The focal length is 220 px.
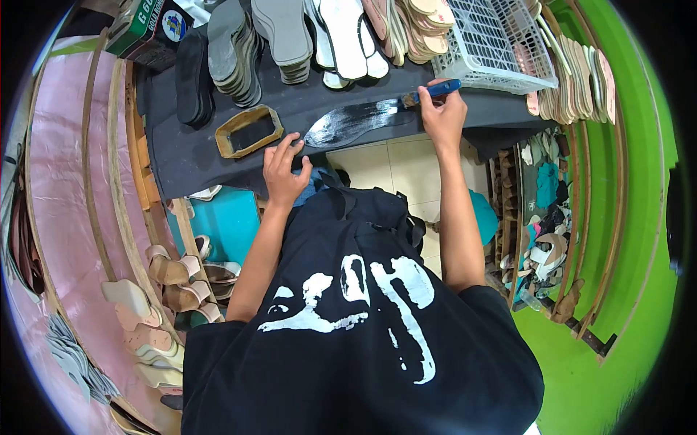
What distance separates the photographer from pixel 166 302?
0.449m

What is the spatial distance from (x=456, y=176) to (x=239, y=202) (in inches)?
26.85

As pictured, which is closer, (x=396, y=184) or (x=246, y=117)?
(x=246, y=117)

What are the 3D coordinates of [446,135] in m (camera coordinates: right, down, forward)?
(0.176, -0.140, 0.332)

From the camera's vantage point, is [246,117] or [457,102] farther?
[246,117]

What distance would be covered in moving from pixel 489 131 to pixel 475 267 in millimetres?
944

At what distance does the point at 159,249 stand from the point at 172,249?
0.383m

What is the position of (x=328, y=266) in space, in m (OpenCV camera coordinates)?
(-0.020, 0.069, 0.314)

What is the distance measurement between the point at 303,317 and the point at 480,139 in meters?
1.269

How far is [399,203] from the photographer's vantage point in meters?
0.487

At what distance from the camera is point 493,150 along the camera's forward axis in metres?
0.981

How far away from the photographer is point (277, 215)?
1.488ft

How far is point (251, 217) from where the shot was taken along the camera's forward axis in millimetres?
751

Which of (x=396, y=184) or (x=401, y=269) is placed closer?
(x=401, y=269)

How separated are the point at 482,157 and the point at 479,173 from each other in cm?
21.0

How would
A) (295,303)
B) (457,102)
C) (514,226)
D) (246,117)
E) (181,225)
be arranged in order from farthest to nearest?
(514,226)
(181,225)
(246,117)
(457,102)
(295,303)

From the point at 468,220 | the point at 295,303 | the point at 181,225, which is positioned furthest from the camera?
the point at 181,225

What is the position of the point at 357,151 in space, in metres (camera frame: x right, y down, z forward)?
(0.086, -0.385, 1.245)

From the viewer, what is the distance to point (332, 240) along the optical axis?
1.161 ft

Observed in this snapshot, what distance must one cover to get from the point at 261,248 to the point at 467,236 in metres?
0.385

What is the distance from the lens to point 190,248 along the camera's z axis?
526 mm

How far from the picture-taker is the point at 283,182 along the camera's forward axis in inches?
16.82

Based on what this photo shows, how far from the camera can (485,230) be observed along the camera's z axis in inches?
42.65
